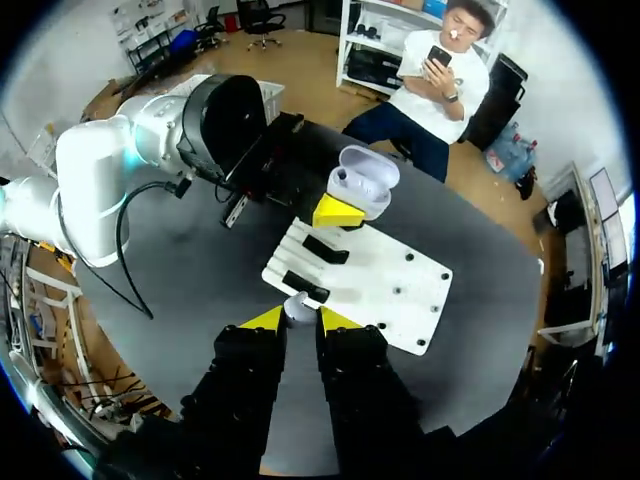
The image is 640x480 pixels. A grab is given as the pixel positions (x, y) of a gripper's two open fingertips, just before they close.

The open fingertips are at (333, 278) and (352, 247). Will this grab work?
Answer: Yes

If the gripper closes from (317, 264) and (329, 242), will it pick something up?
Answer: Yes

